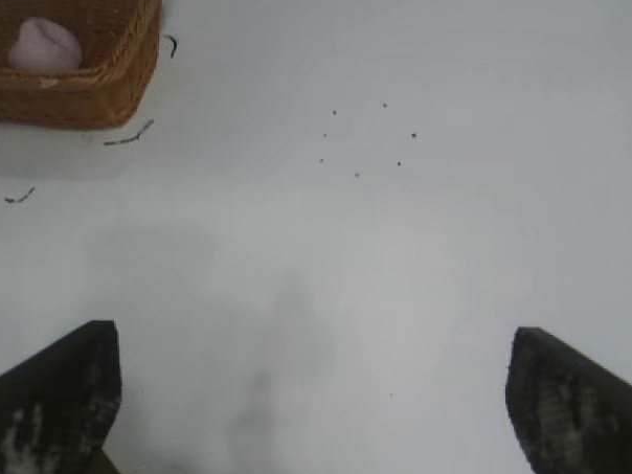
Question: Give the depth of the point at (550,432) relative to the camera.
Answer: 4 inches.

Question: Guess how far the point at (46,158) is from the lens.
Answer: Around 18 inches.

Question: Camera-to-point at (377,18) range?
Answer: I'd say 22 inches.

